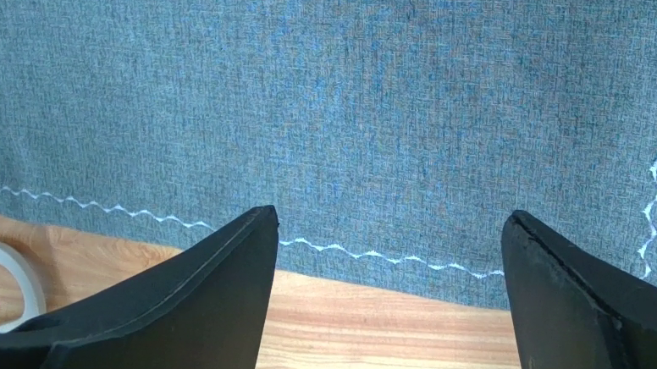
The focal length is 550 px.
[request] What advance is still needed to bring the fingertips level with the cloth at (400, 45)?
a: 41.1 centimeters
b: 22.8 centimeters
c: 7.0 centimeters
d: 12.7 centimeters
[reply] d: 12.7 centimeters
